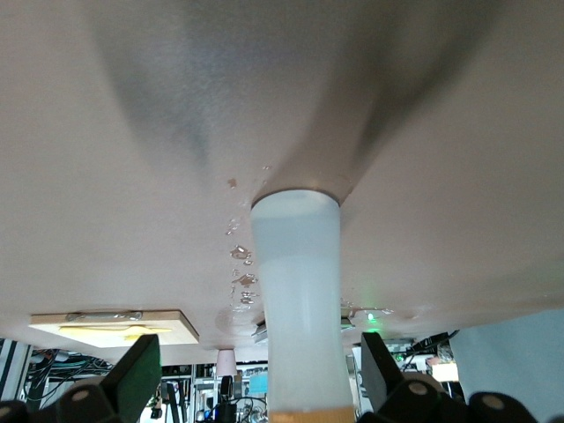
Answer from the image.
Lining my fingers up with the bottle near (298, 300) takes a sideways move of 2.0 centimetres to the right.
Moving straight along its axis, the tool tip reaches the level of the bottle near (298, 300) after 5.2 centimetres.
